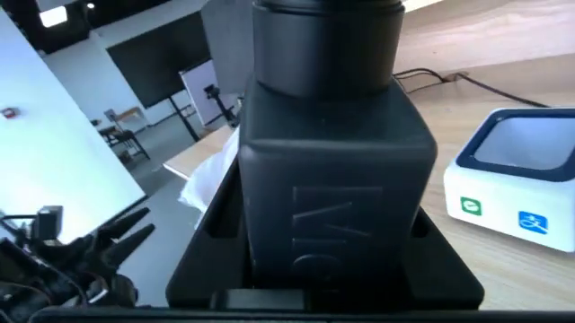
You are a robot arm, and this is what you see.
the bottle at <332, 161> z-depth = 2 inches.
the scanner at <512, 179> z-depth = 9 inches.
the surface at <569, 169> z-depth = 9 inches.
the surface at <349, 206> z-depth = 2 inches.
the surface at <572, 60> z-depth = 18 inches.
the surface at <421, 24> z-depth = 24 inches.
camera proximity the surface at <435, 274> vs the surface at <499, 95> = The surface at <435, 274>.
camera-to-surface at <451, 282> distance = 3 inches.
